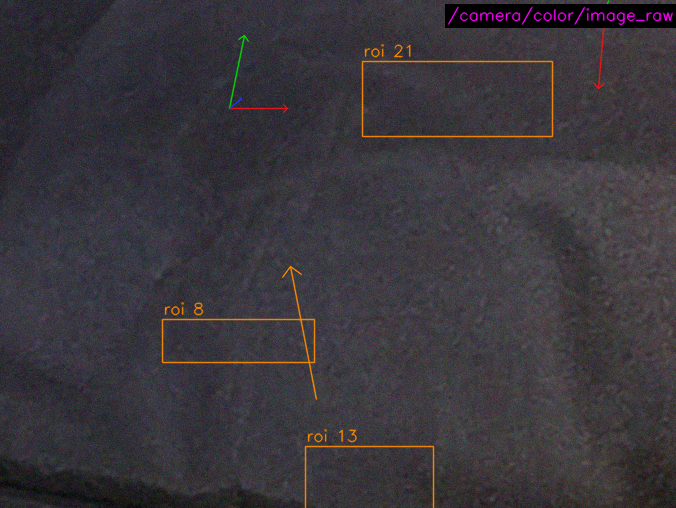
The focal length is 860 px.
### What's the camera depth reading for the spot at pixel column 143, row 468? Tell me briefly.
Roughly 0.227 metres from the viewpoint.

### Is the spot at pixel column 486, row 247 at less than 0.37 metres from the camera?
yes

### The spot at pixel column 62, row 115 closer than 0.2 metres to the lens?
no

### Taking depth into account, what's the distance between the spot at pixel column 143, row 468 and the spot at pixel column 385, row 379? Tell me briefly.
Approximately 0.077 metres.

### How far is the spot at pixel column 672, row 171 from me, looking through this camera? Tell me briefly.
Depth: 0.178 metres.

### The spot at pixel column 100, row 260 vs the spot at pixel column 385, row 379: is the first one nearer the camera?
no

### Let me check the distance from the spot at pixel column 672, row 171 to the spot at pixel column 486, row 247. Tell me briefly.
Somewhere around 0.045 metres.

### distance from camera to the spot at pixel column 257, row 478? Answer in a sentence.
It's about 0.207 metres away.

